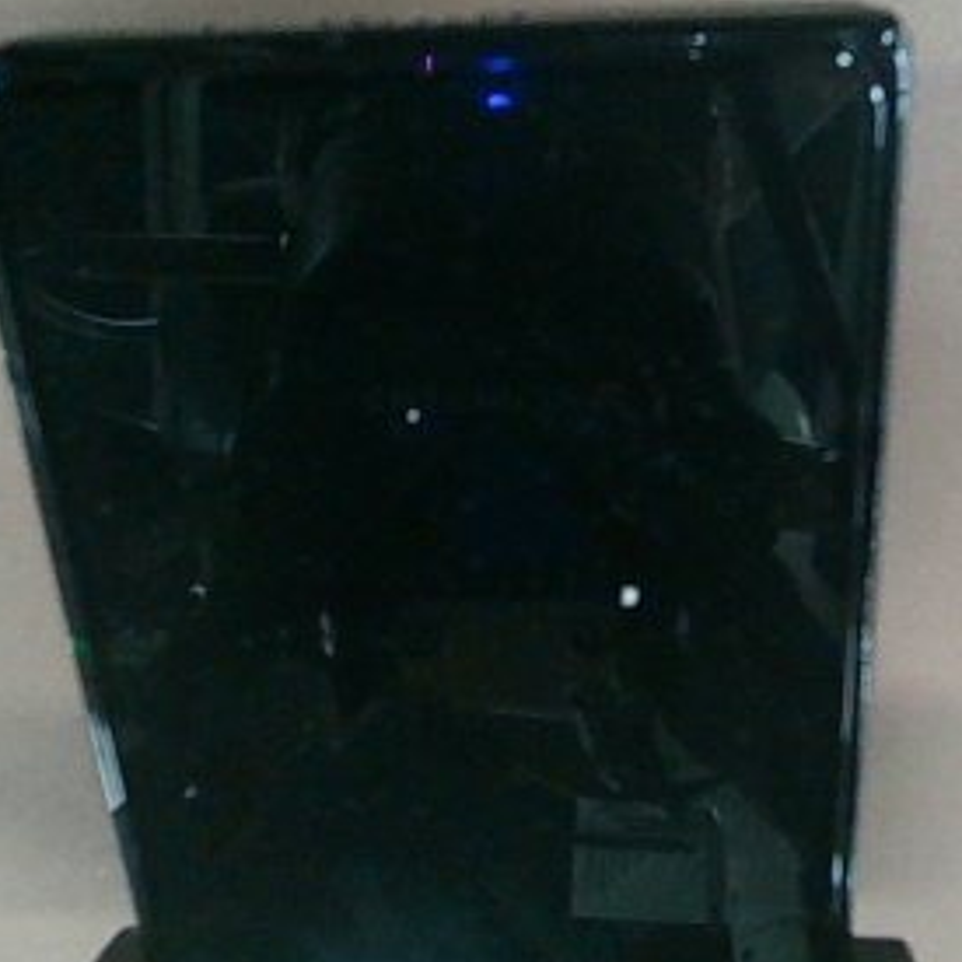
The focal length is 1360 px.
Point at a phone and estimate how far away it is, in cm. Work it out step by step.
Pixel: (453, 564)
Edges: (82, 671), (865, 671)
Apparent size = 865 - 82 = 783 px
Actual size ≈ 6.8 cm
Depth = focal length × actual size / apparent size = 1360 × 6.8 / 783 = 11.8 cm
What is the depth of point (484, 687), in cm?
11.7
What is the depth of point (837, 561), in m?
0.113
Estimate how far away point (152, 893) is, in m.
0.128
